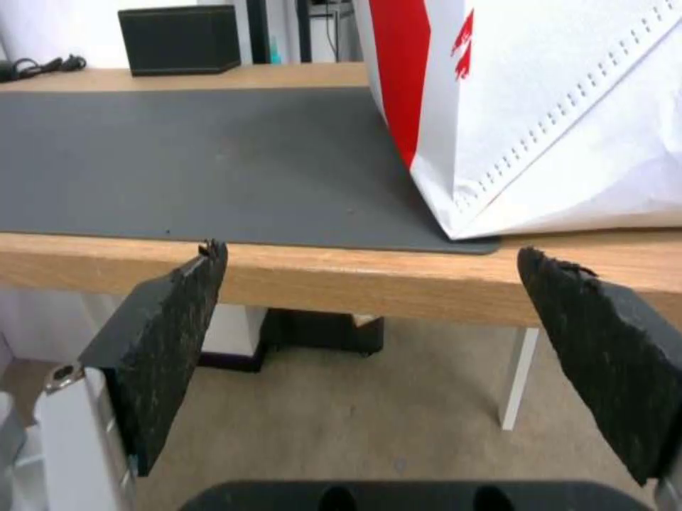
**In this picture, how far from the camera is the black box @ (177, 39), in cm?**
Estimated at 70.3 centimeters.

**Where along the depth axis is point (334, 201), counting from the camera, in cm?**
It's 25.4 centimeters away.

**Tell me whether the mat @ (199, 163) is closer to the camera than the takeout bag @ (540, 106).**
No.

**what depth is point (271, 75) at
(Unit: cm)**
I'd estimate 67.5 centimeters.

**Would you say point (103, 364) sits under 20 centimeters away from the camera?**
Yes.

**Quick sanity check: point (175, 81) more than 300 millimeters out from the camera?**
Yes.

